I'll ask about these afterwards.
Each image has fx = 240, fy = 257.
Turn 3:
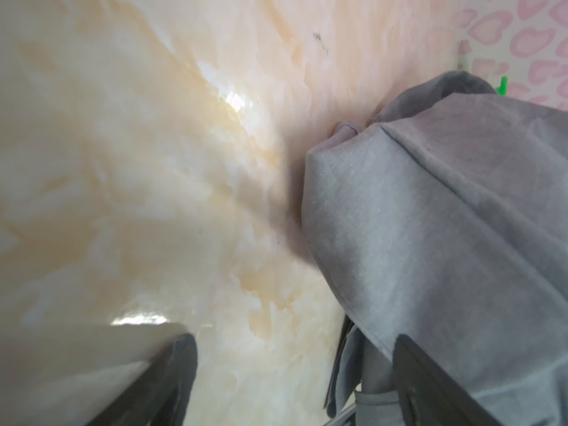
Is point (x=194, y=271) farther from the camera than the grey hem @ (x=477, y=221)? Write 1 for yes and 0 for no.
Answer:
0
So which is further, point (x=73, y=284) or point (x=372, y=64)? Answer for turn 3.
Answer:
point (x=372, y=64)
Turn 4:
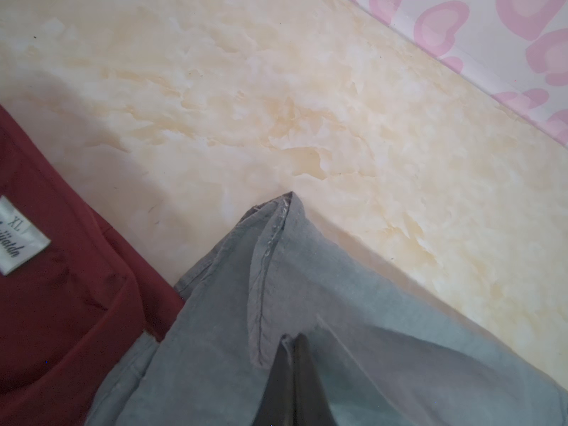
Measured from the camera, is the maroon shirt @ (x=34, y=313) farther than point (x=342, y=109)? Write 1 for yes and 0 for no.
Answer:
0
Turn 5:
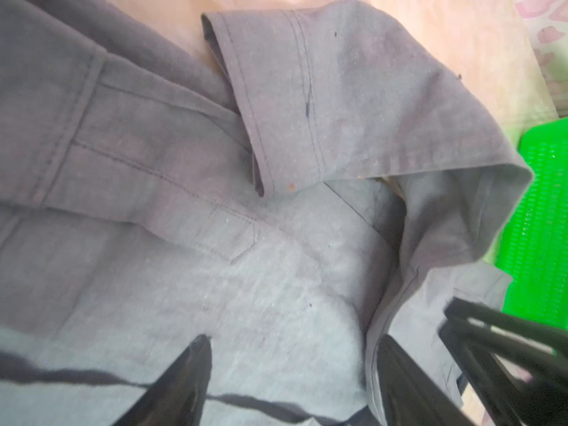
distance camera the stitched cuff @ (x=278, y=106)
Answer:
It's 13.0 cm away.
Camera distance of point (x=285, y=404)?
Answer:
About 17.9 cm.
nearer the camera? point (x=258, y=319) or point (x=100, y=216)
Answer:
point (x=100, y=216)
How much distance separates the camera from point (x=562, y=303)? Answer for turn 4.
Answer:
23.2 cm or so.
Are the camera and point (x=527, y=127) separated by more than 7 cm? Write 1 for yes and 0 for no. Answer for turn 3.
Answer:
1
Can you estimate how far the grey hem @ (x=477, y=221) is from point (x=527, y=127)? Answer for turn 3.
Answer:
I get 8.0 cm.
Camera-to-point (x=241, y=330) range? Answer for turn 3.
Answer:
The camera is 12.1 cm from point (x=241, y=330).
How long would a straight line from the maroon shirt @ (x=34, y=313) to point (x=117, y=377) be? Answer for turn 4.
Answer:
The distance is about 5.2 cm.
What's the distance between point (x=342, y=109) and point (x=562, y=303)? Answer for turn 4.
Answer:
It's about 29.0 cm.
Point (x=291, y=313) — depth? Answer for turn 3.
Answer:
About 15.4 cm.
